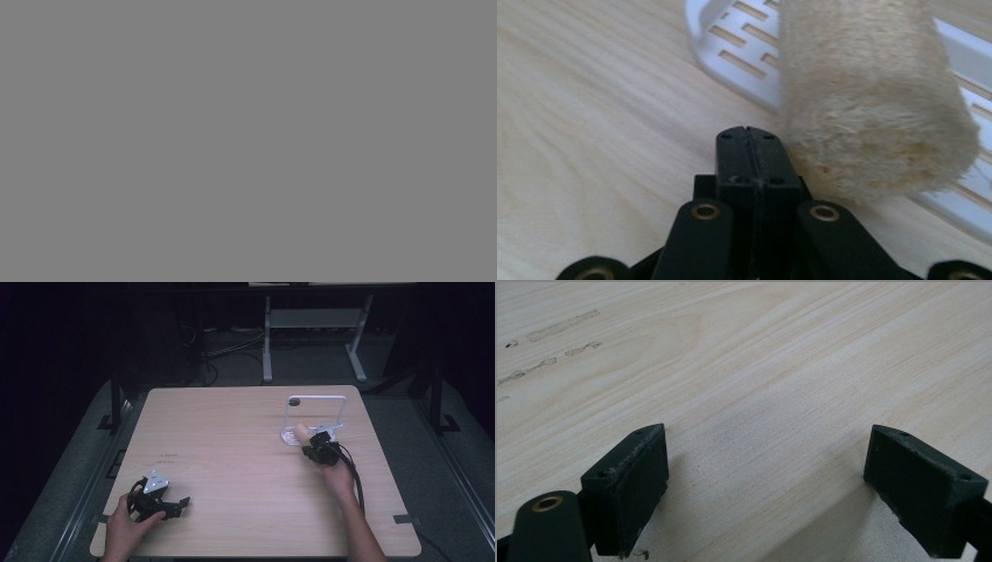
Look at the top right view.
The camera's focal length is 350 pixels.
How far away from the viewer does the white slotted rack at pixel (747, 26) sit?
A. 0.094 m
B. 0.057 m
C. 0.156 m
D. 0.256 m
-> C
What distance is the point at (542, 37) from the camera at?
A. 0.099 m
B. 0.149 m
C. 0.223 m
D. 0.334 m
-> B
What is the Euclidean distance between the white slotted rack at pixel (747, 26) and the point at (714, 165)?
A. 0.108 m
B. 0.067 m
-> B
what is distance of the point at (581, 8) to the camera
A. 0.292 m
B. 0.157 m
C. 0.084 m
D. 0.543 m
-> B
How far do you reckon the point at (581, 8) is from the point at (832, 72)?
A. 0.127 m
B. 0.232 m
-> A
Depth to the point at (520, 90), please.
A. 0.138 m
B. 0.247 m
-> A
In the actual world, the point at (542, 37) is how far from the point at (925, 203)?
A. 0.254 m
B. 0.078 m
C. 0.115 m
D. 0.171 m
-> D
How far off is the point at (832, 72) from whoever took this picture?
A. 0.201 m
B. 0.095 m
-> B
